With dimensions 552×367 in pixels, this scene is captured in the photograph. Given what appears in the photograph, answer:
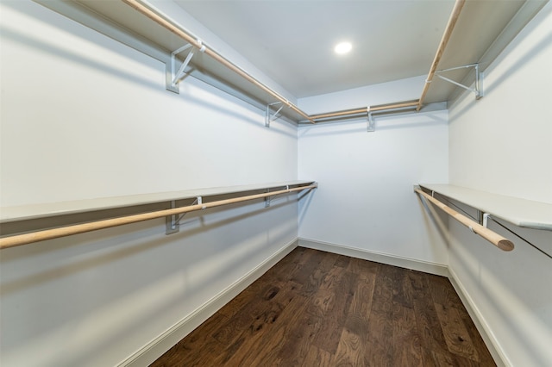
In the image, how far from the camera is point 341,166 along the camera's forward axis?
9.29 ft

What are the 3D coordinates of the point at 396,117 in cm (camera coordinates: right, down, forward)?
(152, -83, 247)

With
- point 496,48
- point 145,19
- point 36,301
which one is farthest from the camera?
point 496,48

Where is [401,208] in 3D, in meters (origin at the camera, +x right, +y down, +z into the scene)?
(1.60, 0.32, 2.49)

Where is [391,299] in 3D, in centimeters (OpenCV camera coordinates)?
(111, 111, 188)

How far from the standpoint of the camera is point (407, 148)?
2.43 meters

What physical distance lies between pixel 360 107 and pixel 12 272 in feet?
10.5

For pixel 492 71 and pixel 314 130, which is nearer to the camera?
pixel 492 71

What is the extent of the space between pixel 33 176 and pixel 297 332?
71.6 inches

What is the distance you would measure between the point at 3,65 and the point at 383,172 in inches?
122

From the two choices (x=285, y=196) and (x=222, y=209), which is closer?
(x=222, y=209)

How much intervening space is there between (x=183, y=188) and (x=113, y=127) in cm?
54

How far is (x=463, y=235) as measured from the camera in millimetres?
1822

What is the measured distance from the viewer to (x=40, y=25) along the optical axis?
0.87 meters

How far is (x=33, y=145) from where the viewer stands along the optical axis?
85cm

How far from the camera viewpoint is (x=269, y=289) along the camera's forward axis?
6.64 feet

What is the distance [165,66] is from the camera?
4.37 feet

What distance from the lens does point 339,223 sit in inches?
113

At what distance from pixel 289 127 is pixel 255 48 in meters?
1.21

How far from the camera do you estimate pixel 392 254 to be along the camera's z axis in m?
2.56

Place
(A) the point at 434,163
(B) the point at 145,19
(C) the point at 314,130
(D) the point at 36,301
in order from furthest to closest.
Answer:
(C) the point at 314,130 > (A) the point at 434,163 > (B) the point at 145,19 > (D) the point at 36,301

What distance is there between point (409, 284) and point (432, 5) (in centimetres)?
248

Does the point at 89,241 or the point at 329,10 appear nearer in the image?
the point at 89,241
